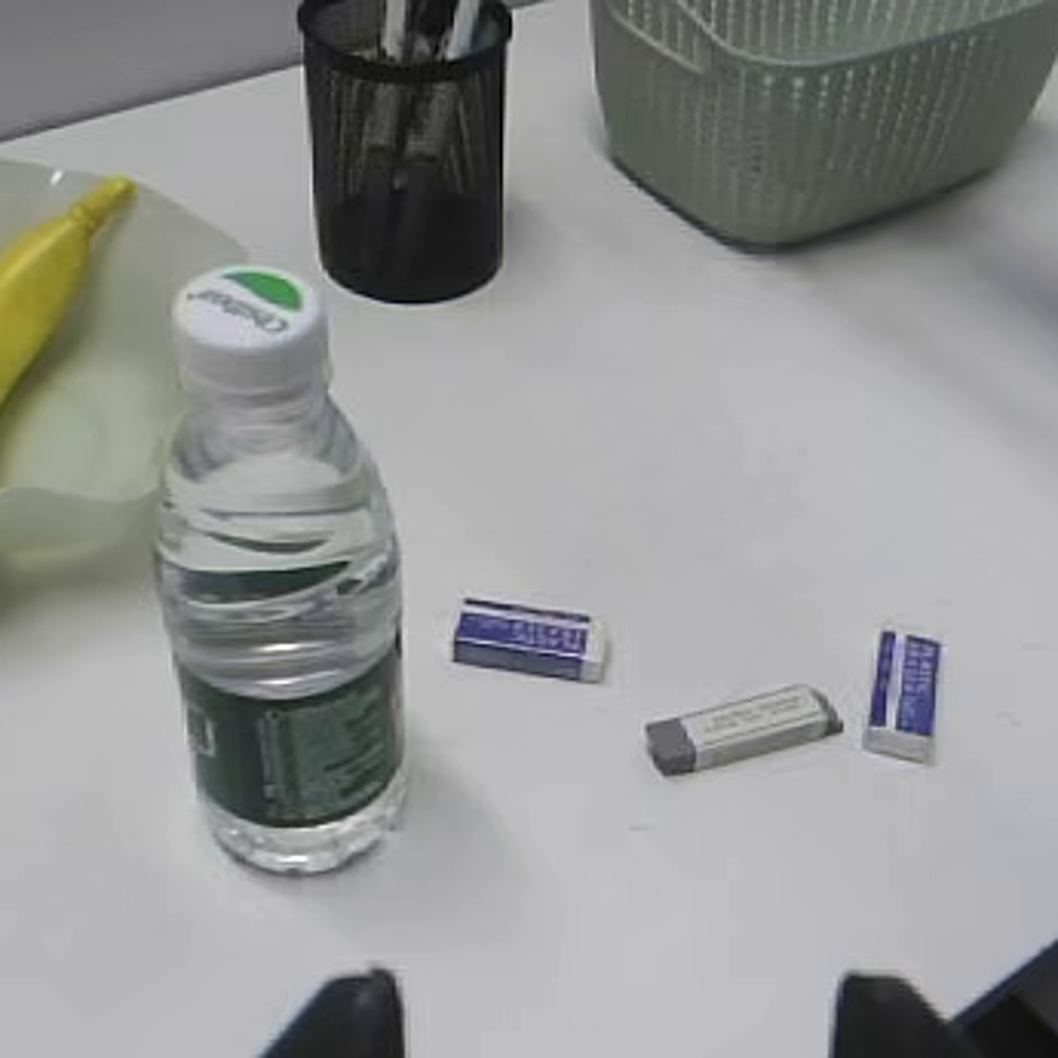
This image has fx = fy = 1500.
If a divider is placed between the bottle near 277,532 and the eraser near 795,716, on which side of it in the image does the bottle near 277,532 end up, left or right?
left
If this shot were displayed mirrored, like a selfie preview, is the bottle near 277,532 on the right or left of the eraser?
right
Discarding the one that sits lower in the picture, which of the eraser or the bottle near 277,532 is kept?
the bottle
